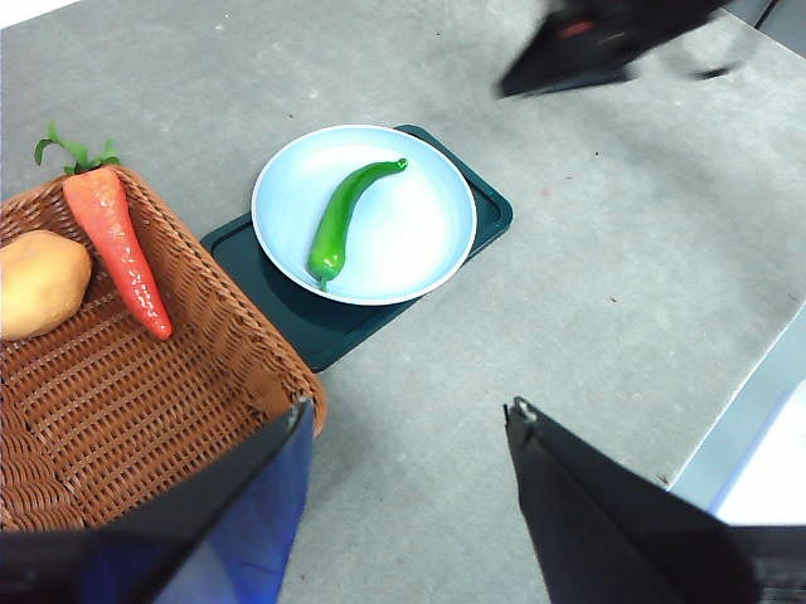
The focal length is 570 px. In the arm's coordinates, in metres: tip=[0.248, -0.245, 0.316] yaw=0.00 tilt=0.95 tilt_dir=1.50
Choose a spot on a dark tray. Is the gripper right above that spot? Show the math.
Dark tray: at (289, 310)
Where the gripper would land: (371, 593)
Offset right in the image: about -0.078 m
Offset up in the image: about 0.212 m
Image right, in the arm's axes = (cos(yaw), sin(yaw)) = (cos(0.00), sin(0.00)) = (1.000, 0.000)
Image up, in the arm's axes = (-sin(yaw), cos(yaw)) = (0.000, 1.000)
Move = offset right * image right + offset up * image up = -0.078 * (1.000, 0.000) + 0.212 * (0.000, 1.000) = (-0.078, 0.212) m
Goal = tip + move = (0.248, -0.245) + (-0.078, 0.212) = (0.170, -0.033) m
Distance to move = sqrt((-0.078)^2 + 0.212^2) = 0.226 m
Lined up (within 0.02 m)? 0.226 >= 0.02, so no
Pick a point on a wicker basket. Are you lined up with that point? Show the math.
Wicker basket: at (115, 415)
Where the gripper would land: (371, 593)
Offset right in the image: about -0.190 m
Offset up in the image: about 0.112 m
Image right, in the arm's axes = (cos(yaw), sin(yaw)) = (cos(0.00), sin(0.00)) = (1.000, 0.000)
Image up, in the arm's axes = (-sin(yaw), cos(yaw)) = (0.000, 1.000)
Move = offset right * image right + offset up * image up = -0.190 * (1.000, 0.000) + 0.112 * (0.000, 1.000) = (-0.190, 0.112) m
Goal = tip + move = (0.248, -0.245) + (-0.190, 0.112) = (0.058, -0.133) m
Distance to move = sqrt((-0.190)^2 + 0.112^2) = 0.221 m
Lined up (within 0.02 m)? 0.221 >= 0.02, so no
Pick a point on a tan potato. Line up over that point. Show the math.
Tan potato: at (39, 285)
Where the gripper would land: (371, 593)
Offset right in the image: about -0.240 m
Offset up in the image: about 0.182 m
Image right, in the arm's axes = (cos(yaw), sin(yaw)) = (cos(0.00), sin(0.00)) = (1.000, 0.000)
Image up, in the arm's axes = (-sin(yaw), cos(yaw)) = (0.000, 1.000)
Move = offset right * image right + offset up * image up = -0.240 * (1.000, 0.000) + 0.182 * (0.000, 1.000) = (-0.240, 0.182) m
Goal = tip + move = (0.248, -0.245) + (-0.240, 0.182) = (0.008, -0.063) m
Distance to move = sqrt((-0.240)^2 + 0.182^2) = 0.301 m
Lined up before moving (within 0.02 m)? 0.301 >= 0.02, so no
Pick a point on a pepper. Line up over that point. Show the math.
Pepper: at (346, 217)
Where the gripper would land: (371, 593)
Offset right in the image: about -0.034 m
Offset up in the image: about 0.298 m
Image right, in the arm's axes = (cos(yaw), sin(yaw)) = (cos(0.00), sin(0.00)) = (1.000, 0.000)
Image up, in the arm's axes = (-sin(yaw), cos(yaw)) = (0.000, 1.000)
Move = offset right * image right + offset up * image up = -0.034 * (1.000, 0.000) + 0.298 * (0.000, 1.000) = (-0.034, 0.298) m
Goal = tip + move = (0.248, -0.245) + (-0.034, 0.298) = (0.214, 0.053) m
Distance to move = sqrt((-0.034)^2 + 0.298^2) = 0.300 m
Lined up before moving (within 0.02 m)? 0.300 >= 0.02, so no
